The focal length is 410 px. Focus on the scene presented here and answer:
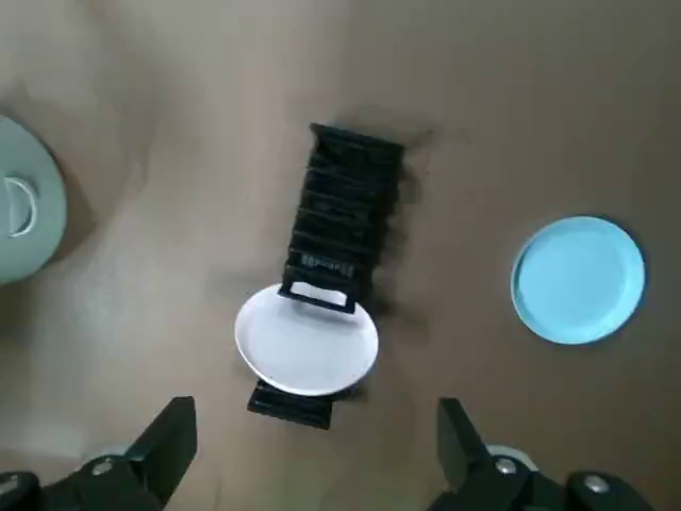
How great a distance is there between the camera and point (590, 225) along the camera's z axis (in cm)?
57.8

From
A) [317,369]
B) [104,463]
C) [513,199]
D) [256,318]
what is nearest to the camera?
[104,463]

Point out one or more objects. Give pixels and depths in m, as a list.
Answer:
- blue plate (578,278): 0.596 m

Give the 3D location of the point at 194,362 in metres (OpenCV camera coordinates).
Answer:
(-0.234, 0.167, 0.651)

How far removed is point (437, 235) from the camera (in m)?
0.599

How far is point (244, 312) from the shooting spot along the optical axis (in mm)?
539

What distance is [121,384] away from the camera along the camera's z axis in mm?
664

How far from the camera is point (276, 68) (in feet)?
1.870

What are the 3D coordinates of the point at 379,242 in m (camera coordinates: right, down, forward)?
(0.055, -0.022, 0.605)

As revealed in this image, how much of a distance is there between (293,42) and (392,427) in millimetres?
593

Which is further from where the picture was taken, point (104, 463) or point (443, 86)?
point (443, 86)

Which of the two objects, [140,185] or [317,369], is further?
[140,185]

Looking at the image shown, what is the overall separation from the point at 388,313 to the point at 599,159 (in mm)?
368

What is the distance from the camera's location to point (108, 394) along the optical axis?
2.191 feet

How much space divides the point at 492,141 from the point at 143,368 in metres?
0.635

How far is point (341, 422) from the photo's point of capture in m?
0.657

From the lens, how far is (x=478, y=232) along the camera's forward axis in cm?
59.5

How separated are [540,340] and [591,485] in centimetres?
58.8
